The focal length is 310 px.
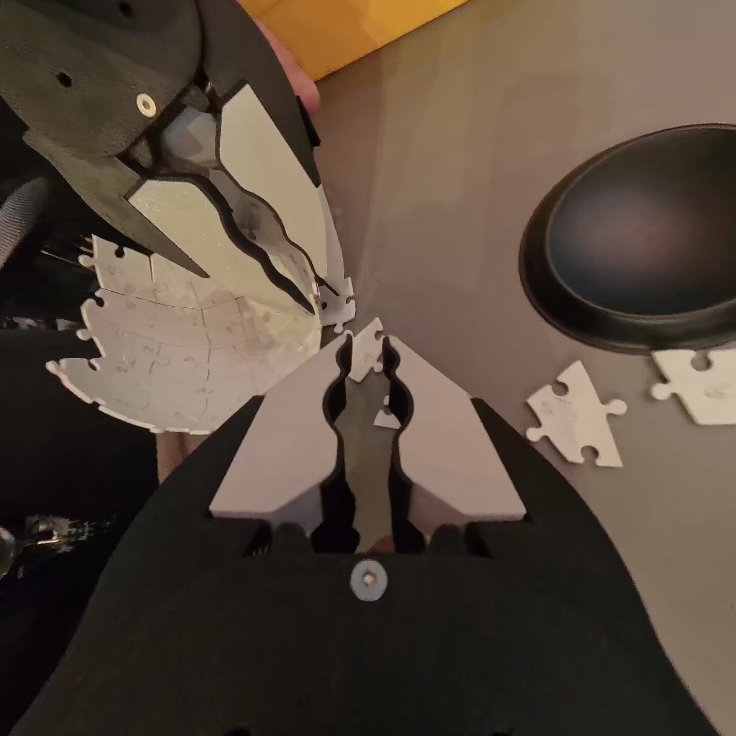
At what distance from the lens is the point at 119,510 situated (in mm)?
235

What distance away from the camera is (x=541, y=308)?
0.132m

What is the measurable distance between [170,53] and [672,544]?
232 millimetres

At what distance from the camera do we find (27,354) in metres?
0.236

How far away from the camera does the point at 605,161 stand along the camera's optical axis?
121 mm

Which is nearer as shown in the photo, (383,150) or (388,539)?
(388,539)

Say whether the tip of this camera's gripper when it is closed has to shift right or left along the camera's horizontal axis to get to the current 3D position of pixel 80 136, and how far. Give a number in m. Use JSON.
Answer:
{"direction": "left", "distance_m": 0.101}

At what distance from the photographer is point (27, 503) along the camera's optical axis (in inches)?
8.07

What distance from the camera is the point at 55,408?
23.5 cm

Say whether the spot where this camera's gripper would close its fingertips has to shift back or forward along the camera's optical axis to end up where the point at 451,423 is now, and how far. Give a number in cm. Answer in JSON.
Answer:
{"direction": "back", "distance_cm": 6.7}

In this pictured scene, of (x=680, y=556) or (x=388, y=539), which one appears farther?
(x=388, y=539)

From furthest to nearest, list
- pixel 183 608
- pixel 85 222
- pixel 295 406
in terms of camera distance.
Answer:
pixel 85 222 → pixel 295 406 → pixel 183 608

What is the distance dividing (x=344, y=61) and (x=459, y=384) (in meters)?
0.242

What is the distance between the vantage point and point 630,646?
0.152ft

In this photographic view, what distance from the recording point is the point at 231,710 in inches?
1.48

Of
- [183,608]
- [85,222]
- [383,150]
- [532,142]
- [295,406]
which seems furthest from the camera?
[85,222]

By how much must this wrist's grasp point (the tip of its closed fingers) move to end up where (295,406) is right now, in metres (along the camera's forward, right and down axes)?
(-0.062, -0.022, 0.026)

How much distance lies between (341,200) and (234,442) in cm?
18.1

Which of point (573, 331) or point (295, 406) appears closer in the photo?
point (295, 406)

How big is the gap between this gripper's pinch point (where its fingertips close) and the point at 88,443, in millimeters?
248

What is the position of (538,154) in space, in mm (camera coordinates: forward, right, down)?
(146, 81, -101)

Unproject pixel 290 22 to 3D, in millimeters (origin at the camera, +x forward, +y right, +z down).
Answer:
(196, -49, -219)

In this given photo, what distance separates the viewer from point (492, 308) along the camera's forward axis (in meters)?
0.145

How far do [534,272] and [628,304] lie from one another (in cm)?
3.6

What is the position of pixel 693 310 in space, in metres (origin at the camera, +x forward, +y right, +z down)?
(0.101, 0.106, -0.019)

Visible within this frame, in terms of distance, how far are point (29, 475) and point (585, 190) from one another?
363mm

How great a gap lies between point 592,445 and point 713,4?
0.591 feet
